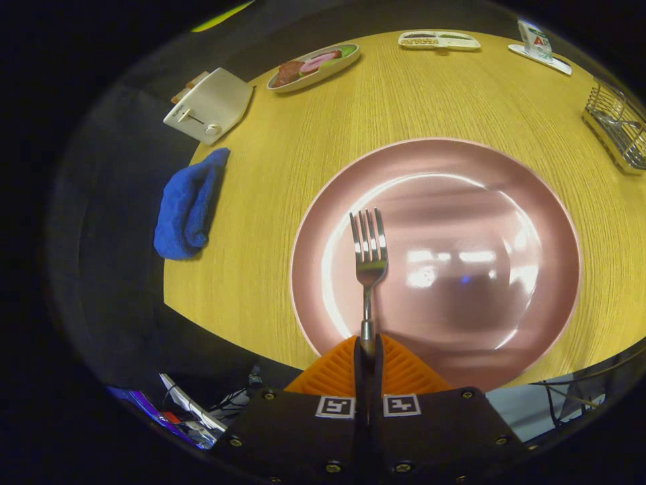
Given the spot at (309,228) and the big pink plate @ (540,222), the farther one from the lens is the spot at (309,228).
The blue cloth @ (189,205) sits 10.8 inches from the camera.
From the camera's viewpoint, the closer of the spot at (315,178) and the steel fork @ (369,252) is the steel fork @ (369,252).
